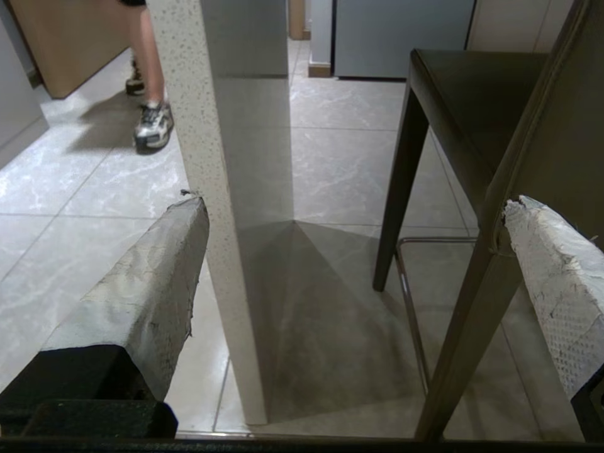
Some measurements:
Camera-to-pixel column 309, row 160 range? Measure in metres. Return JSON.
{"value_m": 1.44}
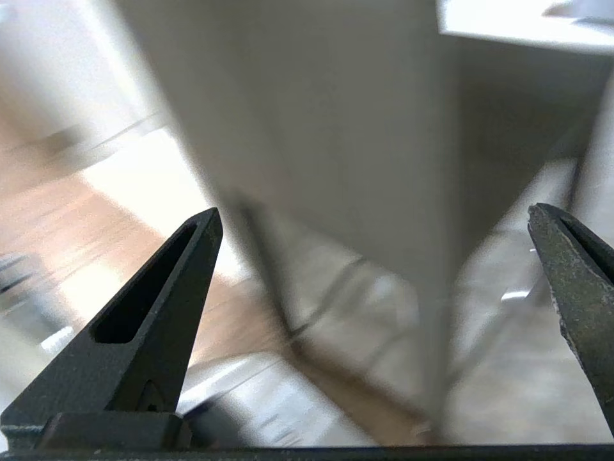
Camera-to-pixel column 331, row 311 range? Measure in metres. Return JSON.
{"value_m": 0.98}
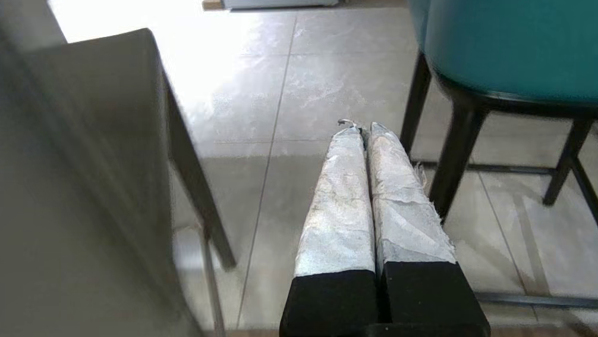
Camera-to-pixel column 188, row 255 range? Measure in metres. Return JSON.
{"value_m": 0.94}
